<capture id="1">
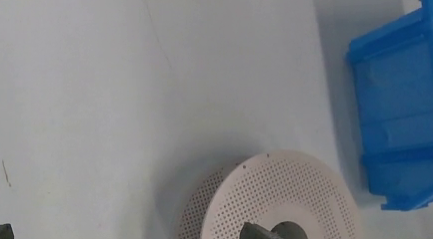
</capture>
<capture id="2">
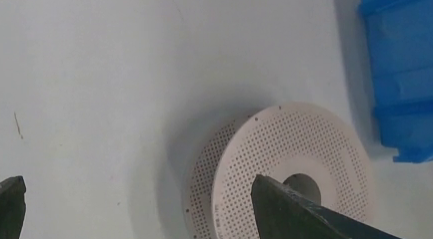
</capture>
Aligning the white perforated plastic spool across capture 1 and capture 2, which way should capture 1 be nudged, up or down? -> up
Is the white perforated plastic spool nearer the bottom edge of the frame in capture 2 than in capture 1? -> no
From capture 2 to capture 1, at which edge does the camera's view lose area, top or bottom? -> bottom
